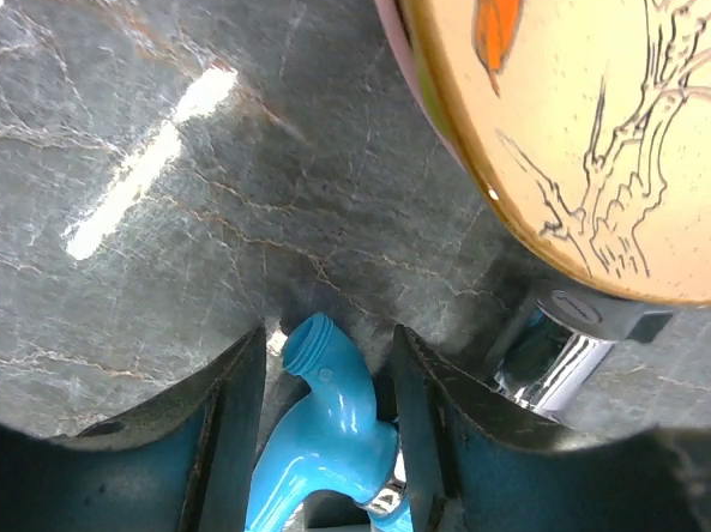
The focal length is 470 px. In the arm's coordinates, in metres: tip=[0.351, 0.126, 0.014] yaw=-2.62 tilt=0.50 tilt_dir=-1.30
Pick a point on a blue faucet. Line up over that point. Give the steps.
Blue faucet: at (331, 443)
Where the gripper would land: (329, 339)
Offset right in the image ≈ -0.001 m
Offset up in the image ≈ -0.028 m
Image right, in the arm's axes = (cos(yaw), sin(yaw)) = (cos(-2.62), sin(-2.62)) = (-0.867, -0.498)
Image up, in the arm's axes = (-sin(yaw), cos(yaw)) = (0.498, -0.867)
Move = offset right * image right + offset up * image up = -0.001 * (-0.867, -0.498) + (-0.028) * (0.498, -0.867) = (-0.013, 0.025) m
Target = tip + move = (0.351, 0.126) + (-0.013, 0.025) = (0.338, 0.151) m
Length of the move = sqrt((-0.013)^2 + 0.025^2) = 0.028 m
Lined up already (within 0.02 m)? 0.028 >= 0.02, so no
